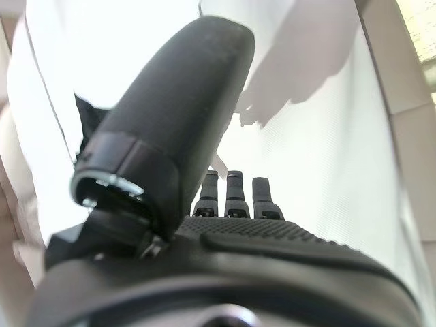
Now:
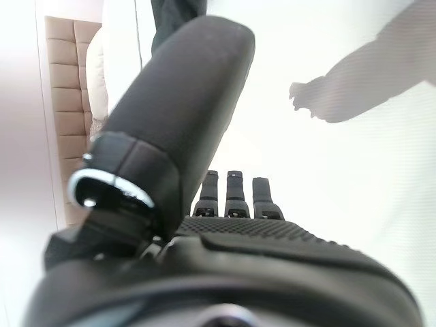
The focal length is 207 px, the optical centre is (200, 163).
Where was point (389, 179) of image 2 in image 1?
[323, 194]
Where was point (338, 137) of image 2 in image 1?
[271, 169]
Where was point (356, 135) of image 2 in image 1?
[285, 165]
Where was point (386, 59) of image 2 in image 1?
[286, 99]
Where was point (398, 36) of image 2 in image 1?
[289, 80]
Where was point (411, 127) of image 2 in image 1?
[323, 147]
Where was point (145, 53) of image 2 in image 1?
[70, 118]
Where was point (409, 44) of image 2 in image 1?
[299, 84]
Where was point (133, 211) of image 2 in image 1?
on the gripper
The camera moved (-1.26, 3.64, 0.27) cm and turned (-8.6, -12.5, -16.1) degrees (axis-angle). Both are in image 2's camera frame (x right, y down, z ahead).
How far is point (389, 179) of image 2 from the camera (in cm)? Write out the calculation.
Match in image 1: (323, 194)
Lens distortion: small
Without the rotation = (323, 194) rotated by (8.6, 12.5, 16.1) degrees = (377, 210)
Disparity in y = 210 − 179 = 31 px
Pixels from centre = 210 − 163 = 47 px
Depth = (focal length × move down − pixels from centre × move ahead) ÷ disparity = (207 × 3.64 − 47 × 0.27) ÷ 31 = (753.48 − 12.69) ÷ 31 = 740.79 ÷ 31 = 23.9 cm
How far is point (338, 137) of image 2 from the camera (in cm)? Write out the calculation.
Match in image 1: (271, 169)
Lens distortion: small
Without the rotation = (271, 169) rotated by (8.6, 12.5, 16.1) degrees = (325, 166)
Disparity in y = 166 − 137 = 29 px
Pixels from centre = 166 − 163 = 3 px
Depth = (focal length × move down − pixels from centre × move ahead) ÷ disparity = (207 × 3.64 − 3 × 0.27) ÷ 29 = (753.48 − 0.81) ÷ 29 = 752.67 ÷ 29 = 26.0 cm
